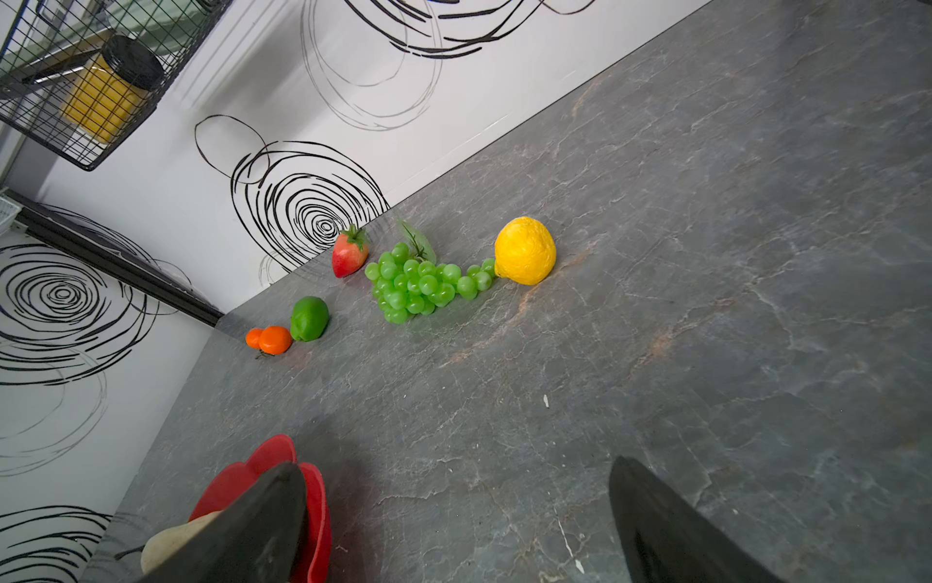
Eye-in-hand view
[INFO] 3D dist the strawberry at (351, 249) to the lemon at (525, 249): 31 cm
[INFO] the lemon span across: 5 cm
